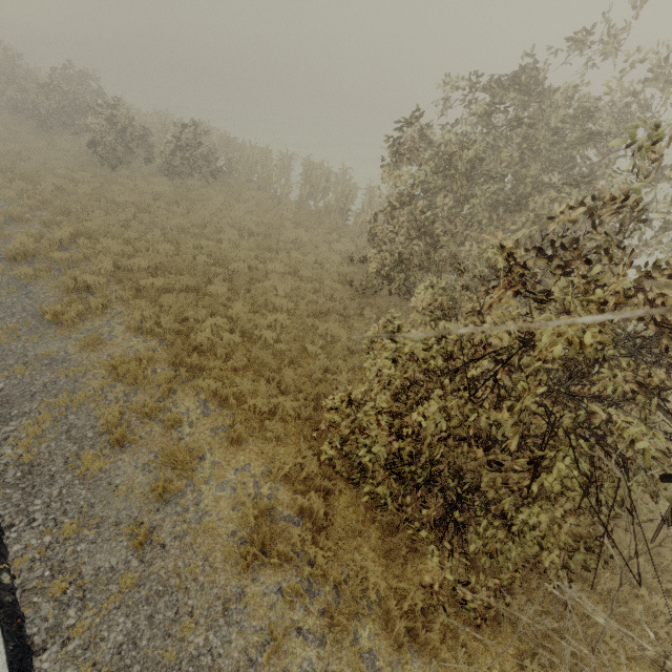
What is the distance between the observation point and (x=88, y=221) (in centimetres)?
1126

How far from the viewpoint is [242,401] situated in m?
7.08

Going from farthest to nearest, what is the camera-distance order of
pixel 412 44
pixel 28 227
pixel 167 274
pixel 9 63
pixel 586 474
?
pixel 412 44, pixel 9 63, pixel 28 227, pixel 167 274, pixel 586 474

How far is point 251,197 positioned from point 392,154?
1029 centimetres

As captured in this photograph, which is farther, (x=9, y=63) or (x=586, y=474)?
(x=9, y=63)

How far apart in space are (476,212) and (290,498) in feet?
22.9

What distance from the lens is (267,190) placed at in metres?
17.0

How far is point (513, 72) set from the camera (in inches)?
301

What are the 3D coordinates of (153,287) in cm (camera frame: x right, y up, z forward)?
(-512, 137, 944)

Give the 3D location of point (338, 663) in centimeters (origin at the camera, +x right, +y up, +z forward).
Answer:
(3, -411, 422)

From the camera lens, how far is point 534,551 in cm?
386

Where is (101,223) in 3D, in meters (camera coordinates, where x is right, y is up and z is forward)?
(-8.37, 4.03, 11.98)

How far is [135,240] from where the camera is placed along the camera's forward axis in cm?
1117

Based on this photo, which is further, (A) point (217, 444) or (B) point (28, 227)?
(B) point (28, 227)

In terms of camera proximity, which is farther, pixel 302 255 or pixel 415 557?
pixel 302 255

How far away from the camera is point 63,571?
4.48 meters

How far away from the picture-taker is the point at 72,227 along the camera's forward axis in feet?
35.0

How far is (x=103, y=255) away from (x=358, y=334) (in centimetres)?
1207

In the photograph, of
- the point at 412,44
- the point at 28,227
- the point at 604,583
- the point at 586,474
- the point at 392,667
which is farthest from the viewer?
the point at 412,44

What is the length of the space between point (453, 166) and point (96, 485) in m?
9.52

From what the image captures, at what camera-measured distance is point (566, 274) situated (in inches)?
114
